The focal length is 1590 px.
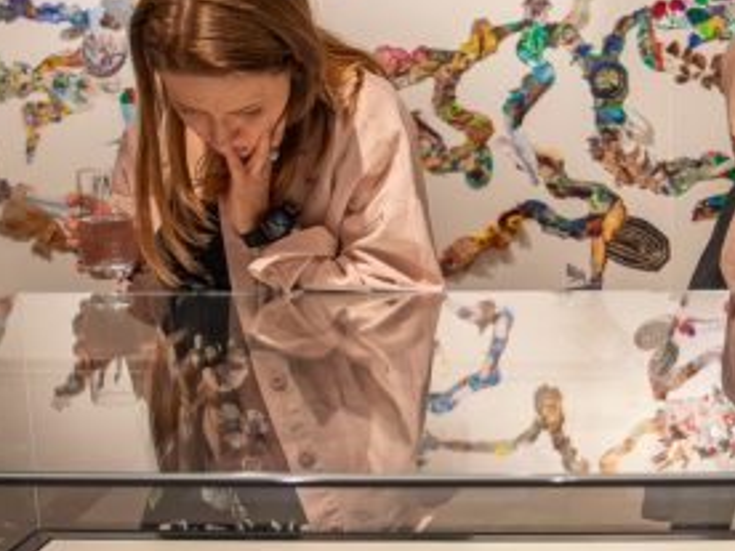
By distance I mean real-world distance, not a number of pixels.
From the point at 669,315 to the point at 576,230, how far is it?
12.1 feet

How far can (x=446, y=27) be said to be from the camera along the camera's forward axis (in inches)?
219

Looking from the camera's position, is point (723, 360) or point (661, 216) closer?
point (723, 360)

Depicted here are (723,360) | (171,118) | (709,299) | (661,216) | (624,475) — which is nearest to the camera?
(624,475)

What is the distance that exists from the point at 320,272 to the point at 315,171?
179 millimetres

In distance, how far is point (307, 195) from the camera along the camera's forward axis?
251 cm

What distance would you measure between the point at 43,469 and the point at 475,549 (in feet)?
2.56

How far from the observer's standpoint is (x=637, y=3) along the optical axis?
5.48 metres

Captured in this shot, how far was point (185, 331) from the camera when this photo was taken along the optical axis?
1.96 m

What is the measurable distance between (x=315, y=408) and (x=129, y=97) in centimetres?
437

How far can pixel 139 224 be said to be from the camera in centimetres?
263

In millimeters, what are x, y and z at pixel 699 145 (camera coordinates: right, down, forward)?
(1157, -455, 5536)

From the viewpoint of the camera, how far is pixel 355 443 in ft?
4.66

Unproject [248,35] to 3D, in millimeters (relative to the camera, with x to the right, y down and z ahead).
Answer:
(-172, -349, 2337)

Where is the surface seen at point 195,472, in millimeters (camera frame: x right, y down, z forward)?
(-143, 165, 1324)

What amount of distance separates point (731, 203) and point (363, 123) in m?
2.02

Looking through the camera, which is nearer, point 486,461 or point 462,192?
point 486,461

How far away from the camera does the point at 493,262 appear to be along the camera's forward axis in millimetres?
5742

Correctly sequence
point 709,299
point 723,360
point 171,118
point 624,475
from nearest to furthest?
point 624,475, point 723,360, point 709,299, point 171,118

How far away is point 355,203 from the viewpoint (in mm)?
2528

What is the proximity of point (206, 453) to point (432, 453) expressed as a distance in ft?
0.66

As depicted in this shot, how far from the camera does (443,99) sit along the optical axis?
5.62 metres

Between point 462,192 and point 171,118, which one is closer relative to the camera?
point 171,118
